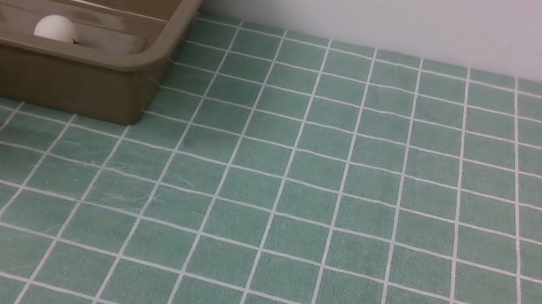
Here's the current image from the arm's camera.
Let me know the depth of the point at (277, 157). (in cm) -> 57.5 cm.
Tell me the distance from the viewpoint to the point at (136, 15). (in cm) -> 70.9 cm.
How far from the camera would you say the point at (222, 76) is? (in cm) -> 65.2 cm.
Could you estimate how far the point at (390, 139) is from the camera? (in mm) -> 608 mm.
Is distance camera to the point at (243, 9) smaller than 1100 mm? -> Yes.
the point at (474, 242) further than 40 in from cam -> No.
